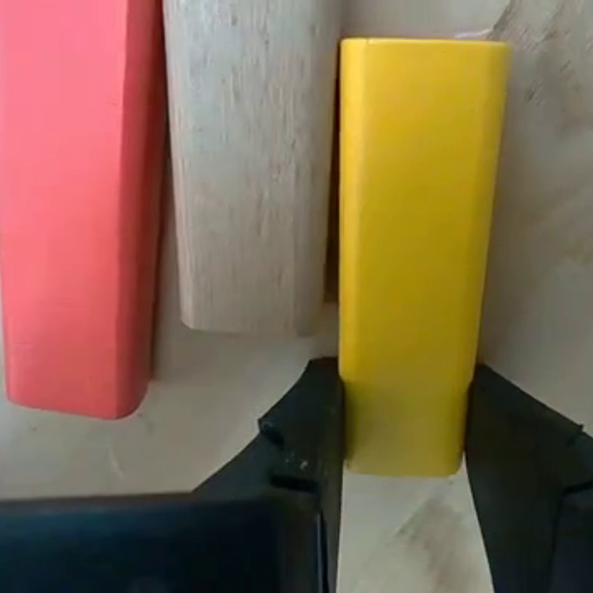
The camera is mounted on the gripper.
Q1. Quick check: width of the yellow block @ 424,88?
A1. 23 mm

Q2. What is the real-world size of the yellow block @ 424,88 at its longest?
A2. 71 mm

Q3. I want to know how far the red block @ 76,48 is from the camera.
A3. 76 mm

